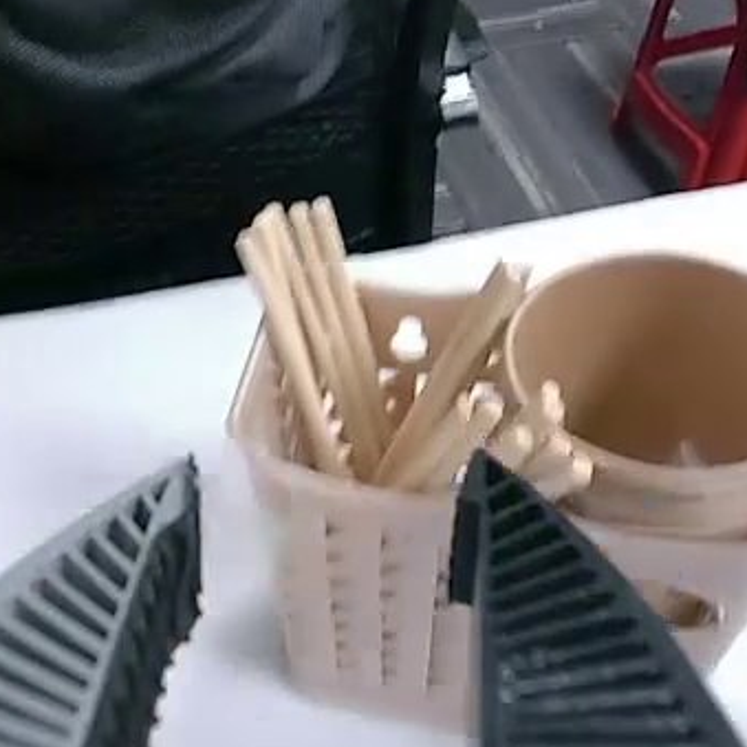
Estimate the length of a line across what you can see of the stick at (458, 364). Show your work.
Physical size ≈ 6.4 cm
Opposite edges: (398, 471), (513, 268)
Size in the image = sqrt((513 - 398)^2 + (471 - 268)^2) = 233 px
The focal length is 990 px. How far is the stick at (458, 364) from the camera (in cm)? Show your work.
Depth = focal length * physical size / size in the image = 990 * 6.4 / 233 = 27.2 cm
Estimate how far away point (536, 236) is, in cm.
53.3
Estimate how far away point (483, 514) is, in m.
0.118
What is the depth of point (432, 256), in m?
0.529
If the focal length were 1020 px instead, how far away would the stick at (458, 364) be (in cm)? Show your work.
Depth = focal length * physical size / size in the image = 1020 * 6.4 / 233 = 28.0 cm
